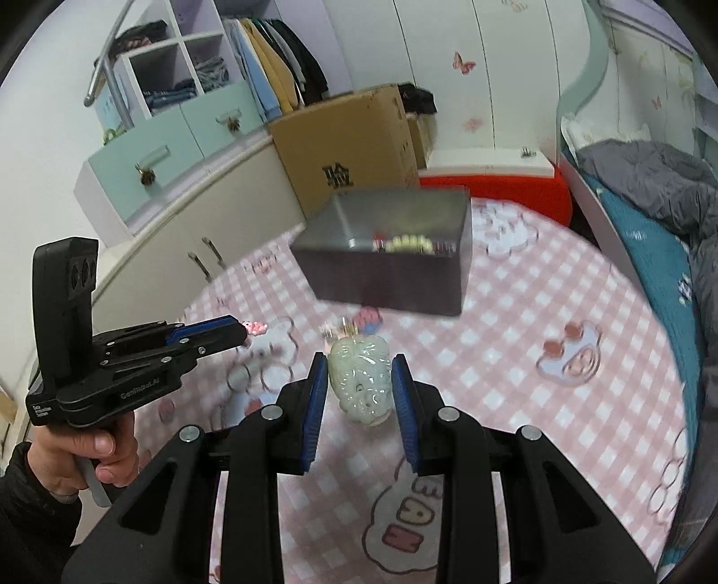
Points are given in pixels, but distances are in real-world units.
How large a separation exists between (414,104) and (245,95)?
0.732 meters

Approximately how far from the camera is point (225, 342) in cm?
17.6

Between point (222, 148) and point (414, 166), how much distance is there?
78.3 cm

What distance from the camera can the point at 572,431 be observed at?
120 mm

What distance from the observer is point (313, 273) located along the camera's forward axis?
9.59 inches

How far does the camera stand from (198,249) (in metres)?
0.711

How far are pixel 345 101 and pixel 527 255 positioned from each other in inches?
30.15

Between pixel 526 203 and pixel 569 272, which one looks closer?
pixel 569 272

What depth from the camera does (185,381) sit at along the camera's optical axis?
24.1 cm

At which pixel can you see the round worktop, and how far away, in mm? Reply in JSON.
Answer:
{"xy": [516, 359], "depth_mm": 171}

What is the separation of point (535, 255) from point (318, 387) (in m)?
0.238

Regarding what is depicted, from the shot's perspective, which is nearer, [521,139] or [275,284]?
[275,284]

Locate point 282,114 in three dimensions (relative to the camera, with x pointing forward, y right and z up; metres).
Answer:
(0.969, -0.319, 0.756)

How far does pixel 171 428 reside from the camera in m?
0.201

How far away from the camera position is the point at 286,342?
24.6cm

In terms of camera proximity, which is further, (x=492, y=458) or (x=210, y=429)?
(x=210, y=429)

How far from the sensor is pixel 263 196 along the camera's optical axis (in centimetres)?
93.2

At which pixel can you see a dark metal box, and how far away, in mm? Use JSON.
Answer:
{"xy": [395, 278], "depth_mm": 205}

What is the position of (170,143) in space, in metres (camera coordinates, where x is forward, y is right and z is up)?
(0.631, -0.593, 0.470)
